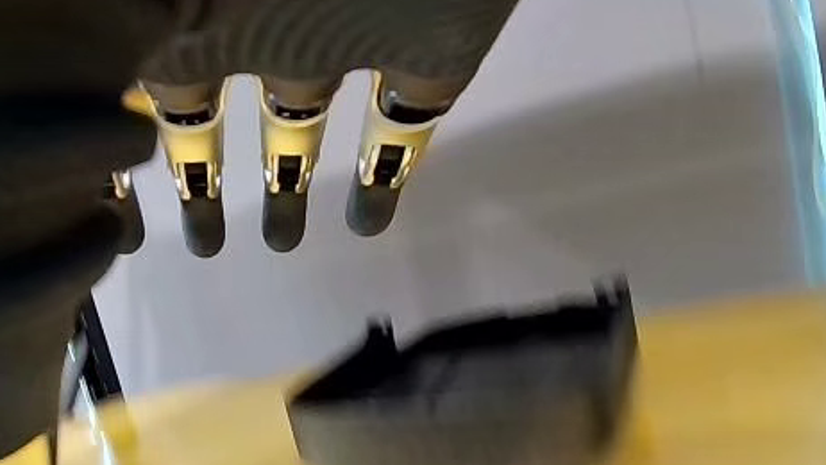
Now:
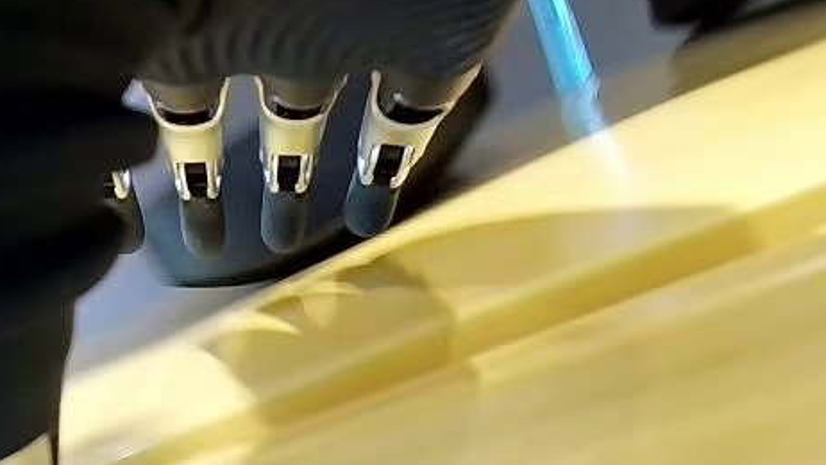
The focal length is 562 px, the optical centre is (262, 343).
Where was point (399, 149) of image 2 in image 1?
on the gripper
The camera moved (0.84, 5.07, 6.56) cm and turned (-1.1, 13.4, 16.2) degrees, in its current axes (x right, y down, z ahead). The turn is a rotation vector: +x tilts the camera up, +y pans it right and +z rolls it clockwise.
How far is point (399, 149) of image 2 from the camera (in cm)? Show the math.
Same point in image 1: it moves with the camera, so can't triangulate
Estimated depth ≈ 15.6 cm
